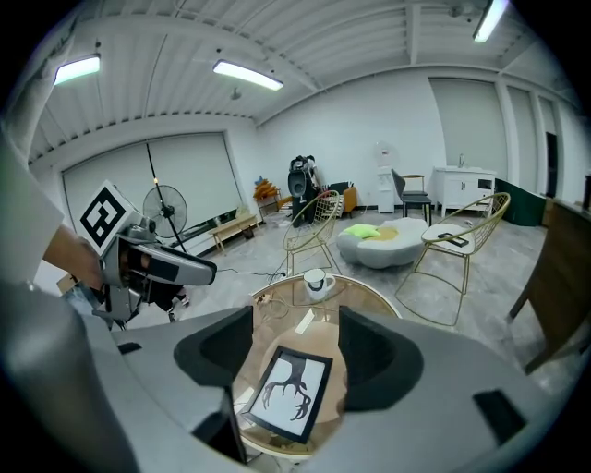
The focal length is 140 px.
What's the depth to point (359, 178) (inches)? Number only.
100.3
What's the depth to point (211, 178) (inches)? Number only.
103.8
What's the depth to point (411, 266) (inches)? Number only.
39.5
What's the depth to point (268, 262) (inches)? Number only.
66.1
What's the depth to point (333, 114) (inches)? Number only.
85.3
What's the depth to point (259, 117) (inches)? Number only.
111.8
